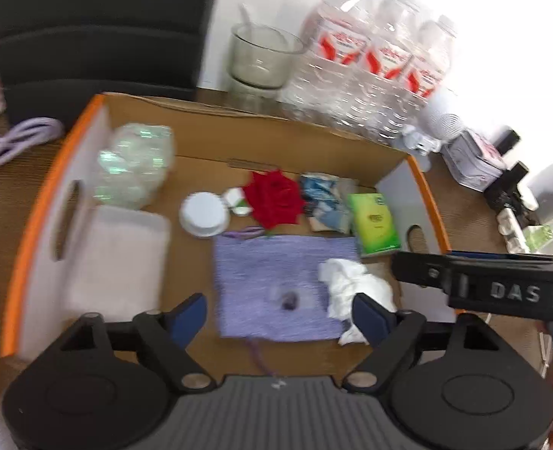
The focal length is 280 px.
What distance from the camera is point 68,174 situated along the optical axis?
0.17 metres

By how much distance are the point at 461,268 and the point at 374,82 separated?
0.950ft

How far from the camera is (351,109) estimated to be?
35.0cm

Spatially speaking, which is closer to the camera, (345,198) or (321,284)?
(321,284)

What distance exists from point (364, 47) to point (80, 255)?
0.35 meters

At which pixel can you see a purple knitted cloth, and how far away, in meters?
(274, 278), 0.229 meters

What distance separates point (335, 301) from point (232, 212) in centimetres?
11.8

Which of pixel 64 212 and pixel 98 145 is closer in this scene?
pixel 64 212

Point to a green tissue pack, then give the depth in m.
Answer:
(377, 222), 0.278 m

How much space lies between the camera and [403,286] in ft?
0.88

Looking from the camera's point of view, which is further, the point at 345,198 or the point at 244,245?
the point at 345,198

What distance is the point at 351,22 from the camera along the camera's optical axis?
0.825 ft

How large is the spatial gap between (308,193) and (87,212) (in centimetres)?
20.4

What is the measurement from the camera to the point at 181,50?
8.30 inches

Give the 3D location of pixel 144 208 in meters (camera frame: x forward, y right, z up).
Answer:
(0.234, -0.118, 0.015)

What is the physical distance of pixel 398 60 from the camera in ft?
0.92

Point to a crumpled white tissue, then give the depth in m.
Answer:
[352, 283], 0.213 m

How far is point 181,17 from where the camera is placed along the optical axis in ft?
0.60

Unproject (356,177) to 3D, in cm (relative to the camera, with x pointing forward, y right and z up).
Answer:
(32.0, 9.4, 5.6)

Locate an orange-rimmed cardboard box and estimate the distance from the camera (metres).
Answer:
[42,209], 0.137 metres

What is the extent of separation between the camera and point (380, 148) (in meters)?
0.28
